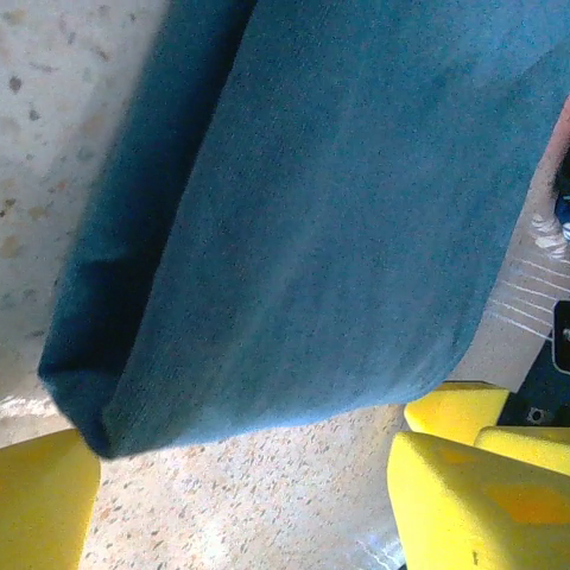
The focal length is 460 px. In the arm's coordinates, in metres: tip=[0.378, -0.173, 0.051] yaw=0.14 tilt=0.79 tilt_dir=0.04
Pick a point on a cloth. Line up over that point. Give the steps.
Cloth: at (303, 210)
Going straight down, the gripper lands at: (191, 411)
Offset right in the image ≈ 0.042 m
Offset up in the image ≈ 0.034 m
Image right, in the arm's axes = (cos(yaw), sin(yaw)) = (cos(0.14), sin(0.14)) = (0.990, 0.140)
Image up, in the arm's axes = (-sin(yaw), cos(yaw)) = (-0.140, 0.990)
Move = offset right × image right + offset up × image up = 0.042 × (0.990, 0.140) + 0.034 × (-0.140, 0.990) = (0.037, 0.040) m
Target = tip + move = (0.378, -0.173) + (0.037, 0.040) = (0.415, -0.133) m
Length of the move = √(0.037² + 0.040²) = 0.054 m
Lined up before moving (within 0.02 m)? 0.054 ≥ 0.02, so no
